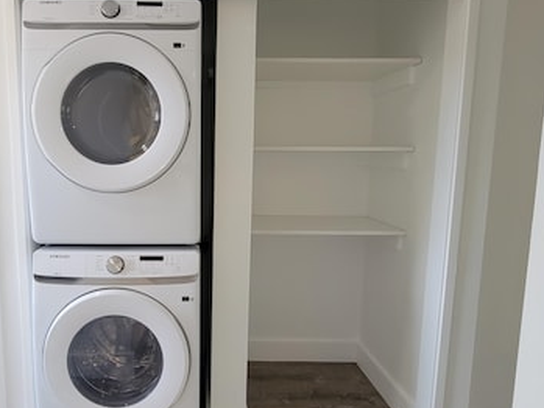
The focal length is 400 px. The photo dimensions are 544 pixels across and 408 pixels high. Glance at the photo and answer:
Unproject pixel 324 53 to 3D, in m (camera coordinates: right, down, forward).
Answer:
(0.26, -0.80, 2.20)

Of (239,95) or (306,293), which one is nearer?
(239,95)

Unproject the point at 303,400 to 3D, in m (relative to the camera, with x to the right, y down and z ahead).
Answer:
(0.14, 0.99, 2.07)

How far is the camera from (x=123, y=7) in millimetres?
1259

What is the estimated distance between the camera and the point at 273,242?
230 cm

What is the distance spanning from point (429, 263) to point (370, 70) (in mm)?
917

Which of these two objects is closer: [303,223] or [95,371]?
[95,371]

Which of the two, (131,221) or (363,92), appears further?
(363,92)

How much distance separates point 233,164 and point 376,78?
1070 millimetres

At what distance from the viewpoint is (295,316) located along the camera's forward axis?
240 centimetres

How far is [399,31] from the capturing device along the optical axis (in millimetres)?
2051

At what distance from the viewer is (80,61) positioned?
123 centimetres

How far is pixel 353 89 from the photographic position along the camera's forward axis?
2.24 metres

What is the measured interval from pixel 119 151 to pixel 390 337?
1.60 metres

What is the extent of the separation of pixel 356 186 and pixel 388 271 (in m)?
0.49

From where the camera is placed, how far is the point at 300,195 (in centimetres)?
227

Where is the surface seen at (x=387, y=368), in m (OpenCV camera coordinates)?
(0.56, 0.83, 2.16)

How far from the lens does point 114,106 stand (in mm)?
1334

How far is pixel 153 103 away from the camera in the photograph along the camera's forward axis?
1343 mm

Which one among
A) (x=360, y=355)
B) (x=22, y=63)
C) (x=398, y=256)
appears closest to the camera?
(x=22, y=63)

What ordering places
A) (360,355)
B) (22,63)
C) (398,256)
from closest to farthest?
(22,63), (398,256), (360,355)

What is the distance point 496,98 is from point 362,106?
0.73 meters

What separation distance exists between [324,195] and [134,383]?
1384 mm
